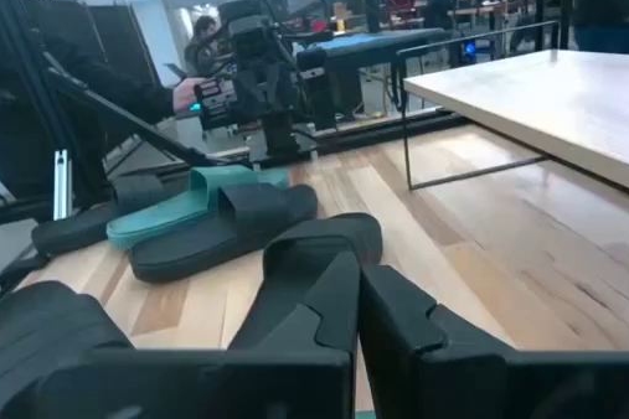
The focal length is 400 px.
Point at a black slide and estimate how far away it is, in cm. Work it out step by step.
Pixel: (259, 208)
Endpoints: (130, 260), (313, 190)
Size in pixels = √((313 - 130)² + (260 - 190)²) = 196 px
Physical size ≈ 23.3 cm
Distance from the camera = focal length × physical size / size in pixels = 400 × 23.3 / 196 = 47.6 cm
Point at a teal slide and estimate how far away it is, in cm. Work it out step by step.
Pixel: (149, 222)
Endpoints: (107, 229), (253, 172)
Size in pixels = √((253 - 107)² + (229 - 172)²) = 157 px
Physical size ≈ 20.7 cm
Distance from the camera = focal length × physical size / size in pixels = 400 × 20.7 / 157 = 52.7 cm
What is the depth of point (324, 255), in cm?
34.6
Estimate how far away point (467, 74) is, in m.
0.45
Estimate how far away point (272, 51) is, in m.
0.54
